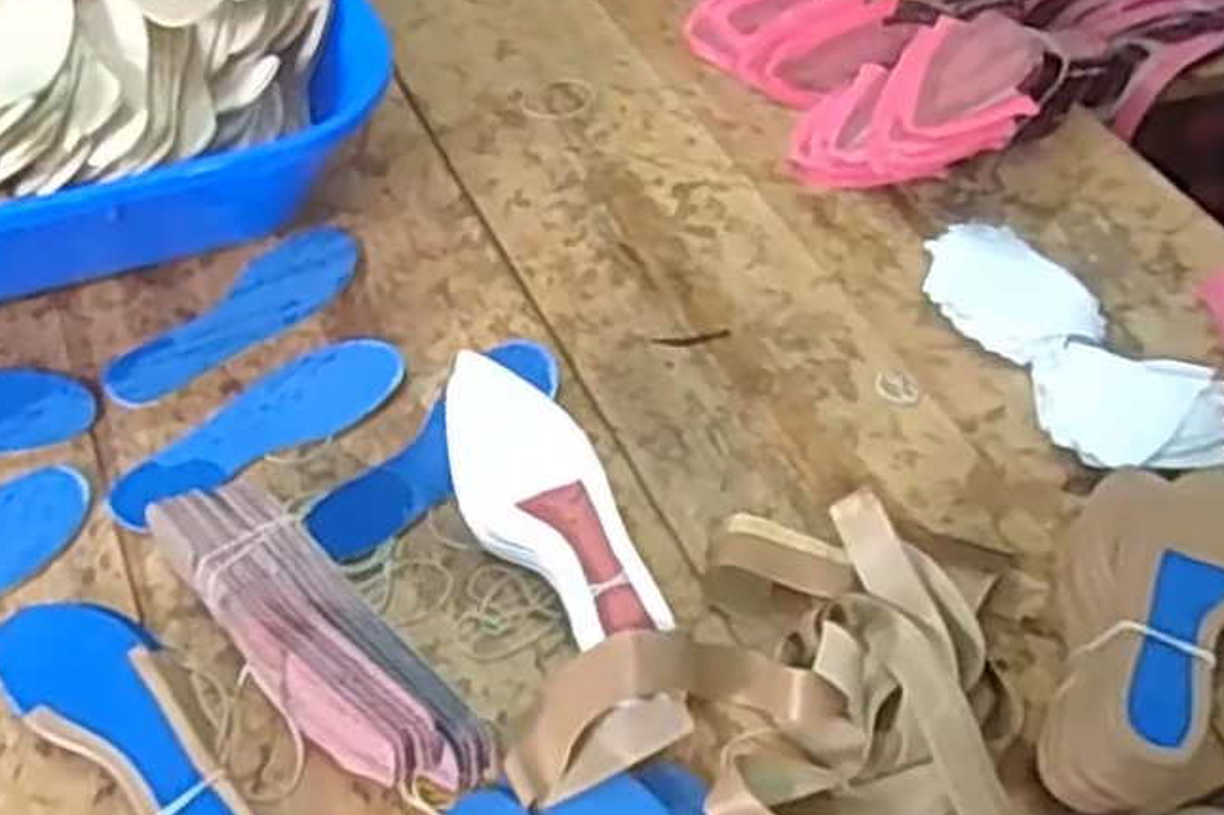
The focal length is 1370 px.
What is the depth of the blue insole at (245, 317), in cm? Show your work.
Edges: (111, 401), (355, 240)
Real span ≈ 23.5 cm
Span in the image = √((355 − 111)² + (401 − 240)²) = 292 px
Depth = focal length × real span / span in the image = 1370 × 23.5 / 292 = 110.3 cm
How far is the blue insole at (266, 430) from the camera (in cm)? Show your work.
Edges: (108, 498), (402, 355)
Real span ≈ 24.2 cm
Span in the image = √((402 − 108)² + (498 − 355)²) = 327 px
Depth = focal length × real span / span in the image = 1370 × 24.2 / 327 = 101.4 cm
